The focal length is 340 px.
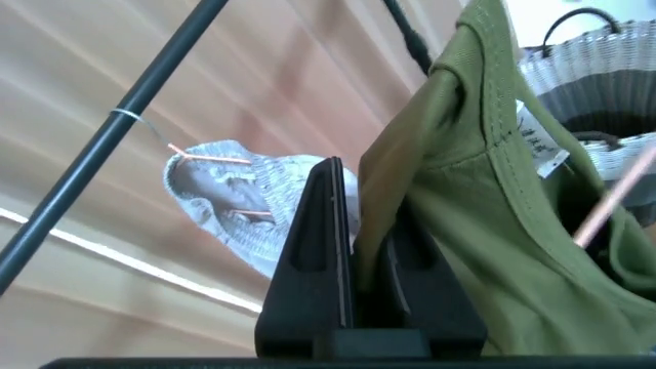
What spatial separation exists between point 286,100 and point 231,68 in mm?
132

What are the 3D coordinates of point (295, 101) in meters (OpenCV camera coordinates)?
(-0.061, -0.171, 0.707)

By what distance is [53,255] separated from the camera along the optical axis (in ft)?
1.708

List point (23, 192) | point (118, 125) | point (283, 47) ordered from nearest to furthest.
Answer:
point (118, 125) < point (23, 192) < point (283, 47)

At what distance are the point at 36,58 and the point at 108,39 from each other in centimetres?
9.3

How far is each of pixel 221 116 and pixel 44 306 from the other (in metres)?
0.425

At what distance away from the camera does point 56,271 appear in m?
0.528

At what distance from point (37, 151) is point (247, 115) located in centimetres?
32.7

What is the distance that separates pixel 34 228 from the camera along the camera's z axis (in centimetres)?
31.6

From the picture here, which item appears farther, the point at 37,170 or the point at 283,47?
the point at 283,47

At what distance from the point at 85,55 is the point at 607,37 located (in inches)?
41.55

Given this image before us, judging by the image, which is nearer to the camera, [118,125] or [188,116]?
[118,125]

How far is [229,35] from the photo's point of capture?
0.591 metres

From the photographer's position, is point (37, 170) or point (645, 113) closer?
point (37, 170)

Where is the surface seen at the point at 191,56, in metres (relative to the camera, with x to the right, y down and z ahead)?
(-0.226, -0.213, 0.563)

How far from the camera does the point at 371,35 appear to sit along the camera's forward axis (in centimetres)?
79.0

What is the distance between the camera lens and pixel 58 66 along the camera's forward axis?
0.465m

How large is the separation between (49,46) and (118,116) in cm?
23.1

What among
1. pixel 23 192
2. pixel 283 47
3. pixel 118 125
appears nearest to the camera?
pixel 118 125

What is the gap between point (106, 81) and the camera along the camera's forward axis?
50.1 centimetres

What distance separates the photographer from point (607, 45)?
2.559 ft

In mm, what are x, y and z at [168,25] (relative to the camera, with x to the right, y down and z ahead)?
(-250, -253, 532)

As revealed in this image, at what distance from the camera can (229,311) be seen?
2.549 feet
